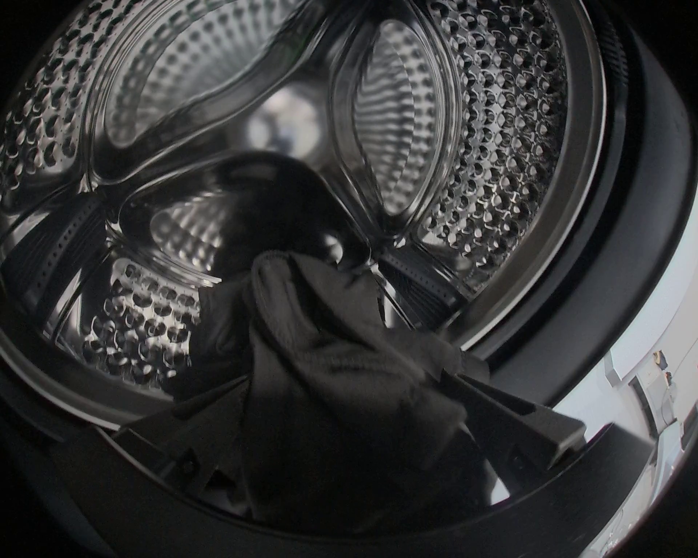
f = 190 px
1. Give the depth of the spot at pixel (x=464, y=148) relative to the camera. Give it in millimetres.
223 millimeters
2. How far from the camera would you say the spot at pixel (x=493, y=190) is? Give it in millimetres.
204 millimeters
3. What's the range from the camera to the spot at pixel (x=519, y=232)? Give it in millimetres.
184 millimeters
